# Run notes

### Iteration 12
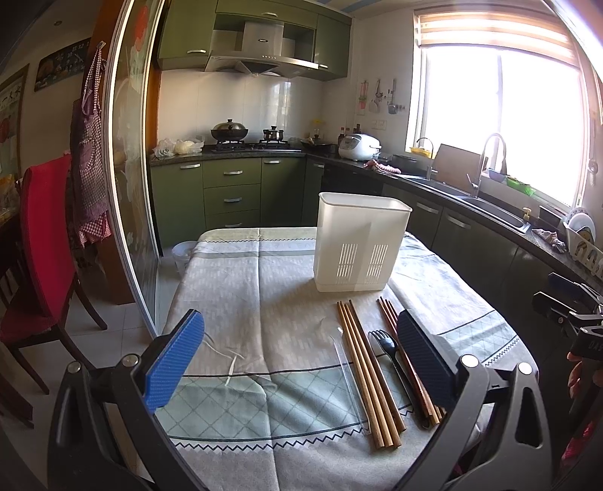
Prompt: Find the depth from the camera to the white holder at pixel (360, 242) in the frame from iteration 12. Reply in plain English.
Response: About 347 mm from the camera.

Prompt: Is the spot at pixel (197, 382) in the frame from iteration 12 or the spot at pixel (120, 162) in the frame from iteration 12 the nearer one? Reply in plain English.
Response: The spot at pixel (197, 382) in the frame from iteration 12 sits closer.


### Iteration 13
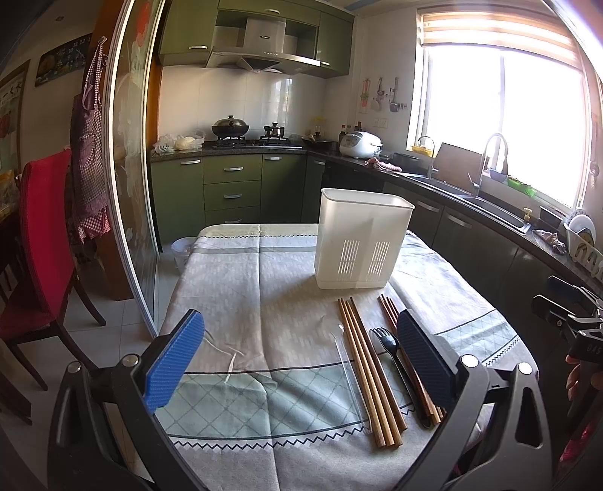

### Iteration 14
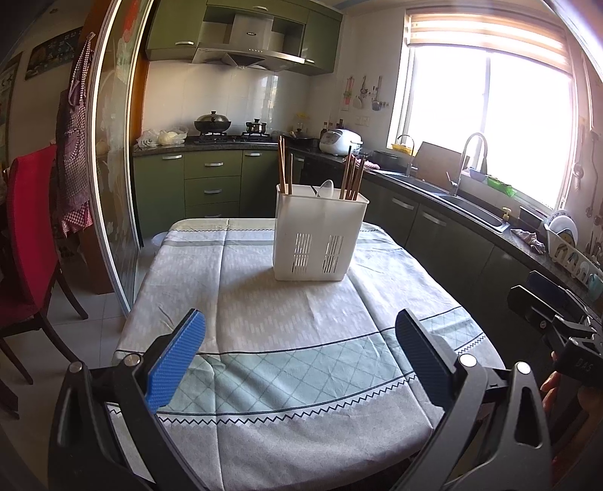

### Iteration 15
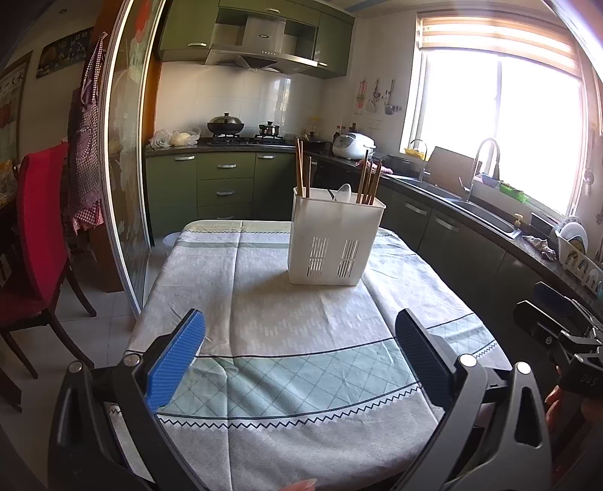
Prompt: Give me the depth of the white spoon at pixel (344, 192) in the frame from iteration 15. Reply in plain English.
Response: 387 mm from the camera.

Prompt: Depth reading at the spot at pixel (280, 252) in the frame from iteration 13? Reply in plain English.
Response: Roughly 487 mm from the viewpoint.

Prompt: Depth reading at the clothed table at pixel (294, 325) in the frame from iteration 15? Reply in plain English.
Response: 322 mm or so.

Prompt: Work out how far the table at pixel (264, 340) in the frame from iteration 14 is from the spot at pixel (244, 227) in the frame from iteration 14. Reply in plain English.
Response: Best guess: 343 mm.

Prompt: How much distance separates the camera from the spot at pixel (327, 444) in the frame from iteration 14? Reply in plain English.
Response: 174 mm.

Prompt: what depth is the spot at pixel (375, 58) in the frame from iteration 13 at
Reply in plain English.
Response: Somewhere near 1534 mm.

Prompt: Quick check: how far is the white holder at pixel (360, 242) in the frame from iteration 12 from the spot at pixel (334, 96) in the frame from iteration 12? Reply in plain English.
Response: 2346 mm

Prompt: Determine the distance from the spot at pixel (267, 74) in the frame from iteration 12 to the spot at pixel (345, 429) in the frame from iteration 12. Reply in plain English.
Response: That's roughly 2515 mm.

